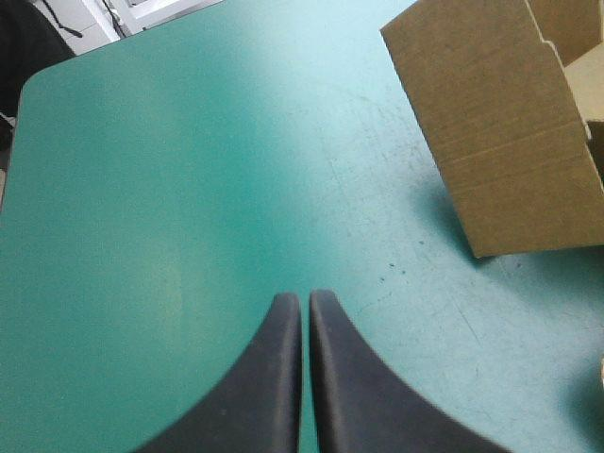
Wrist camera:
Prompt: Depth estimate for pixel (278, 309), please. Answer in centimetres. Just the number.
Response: 10.5

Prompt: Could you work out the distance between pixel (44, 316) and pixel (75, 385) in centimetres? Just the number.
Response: 7.9

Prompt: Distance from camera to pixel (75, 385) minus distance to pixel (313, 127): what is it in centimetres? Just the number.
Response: -8.7

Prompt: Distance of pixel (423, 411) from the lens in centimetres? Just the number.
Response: 6.7

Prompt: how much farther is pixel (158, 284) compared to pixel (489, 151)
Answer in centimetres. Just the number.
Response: 11.6

